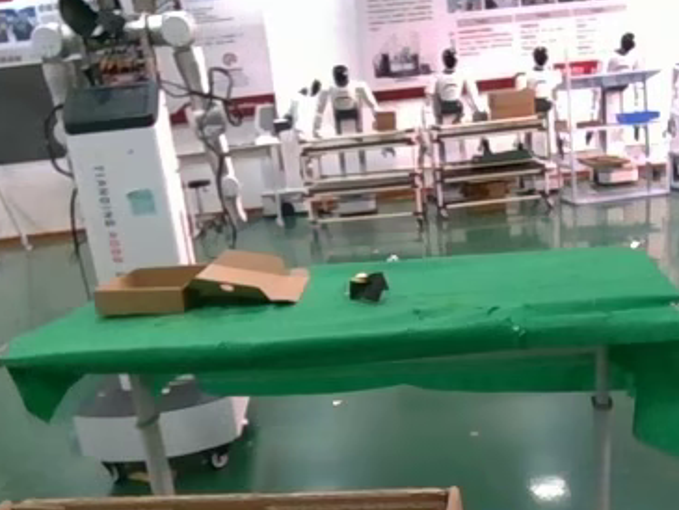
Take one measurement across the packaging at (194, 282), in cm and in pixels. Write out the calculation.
Actual size ≈ 44.1 cm
Endpoints: (95, 291), (308, 272)
Apparent size = √((308 - 95)² + (291 - 272)²) = 214 px
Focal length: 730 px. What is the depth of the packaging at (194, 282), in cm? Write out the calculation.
Distance from the camera = focal length × actual size / apparent size = 730 × 44.1 / 214 = 150.4 cm
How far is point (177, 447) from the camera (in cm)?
218.3
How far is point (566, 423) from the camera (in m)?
2.325
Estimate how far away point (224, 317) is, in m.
1.360
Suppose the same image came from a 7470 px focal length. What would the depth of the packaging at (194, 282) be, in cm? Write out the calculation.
Distance from the camera = focal length × actual size / apparent size = 7470 × 44.1 / 214 = 1539.4 cm
